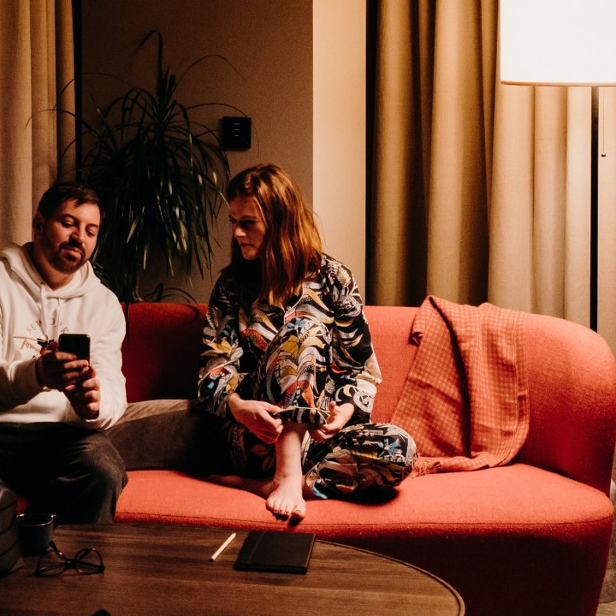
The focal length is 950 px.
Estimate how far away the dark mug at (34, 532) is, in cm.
147.1
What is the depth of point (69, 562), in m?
1.436
